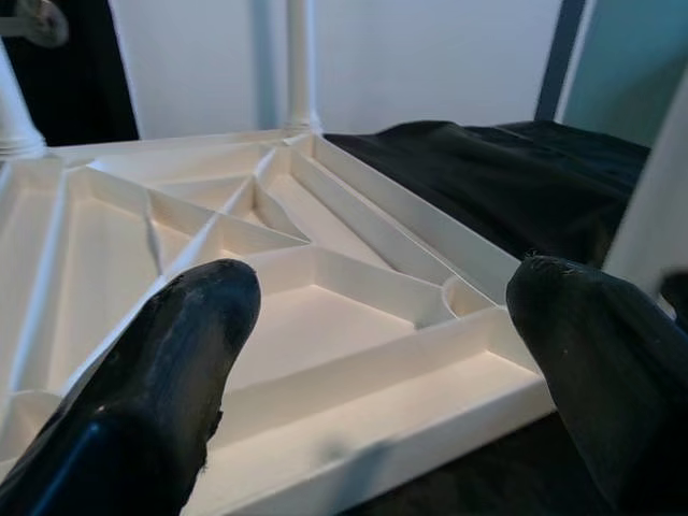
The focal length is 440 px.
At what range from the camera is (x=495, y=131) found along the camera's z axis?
31.63 inches

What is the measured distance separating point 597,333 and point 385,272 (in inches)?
8.63

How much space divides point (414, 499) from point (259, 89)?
25.33 inches

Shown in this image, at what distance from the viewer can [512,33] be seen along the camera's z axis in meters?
0.84

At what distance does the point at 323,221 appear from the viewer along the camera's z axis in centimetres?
41.8

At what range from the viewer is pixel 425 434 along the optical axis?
0.19 meters

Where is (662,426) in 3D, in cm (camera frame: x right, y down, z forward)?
(4.2, 2.2, 5.8)

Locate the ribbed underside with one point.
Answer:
[321, 324]

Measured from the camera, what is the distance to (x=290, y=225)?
355 millimetres

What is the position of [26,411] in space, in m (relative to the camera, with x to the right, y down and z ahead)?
(-0.133, 0.063, 0.179)

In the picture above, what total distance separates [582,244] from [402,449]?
280mm

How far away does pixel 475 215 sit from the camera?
450 mm

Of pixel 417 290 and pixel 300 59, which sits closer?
pixel 417 290

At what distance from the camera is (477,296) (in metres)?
0.27

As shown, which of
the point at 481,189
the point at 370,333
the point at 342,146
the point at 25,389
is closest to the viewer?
the point at 25,389

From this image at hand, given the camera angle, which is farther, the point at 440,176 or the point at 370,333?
the point at 440,176

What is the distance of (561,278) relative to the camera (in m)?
0.08

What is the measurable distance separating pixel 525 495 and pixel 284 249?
0.663ft
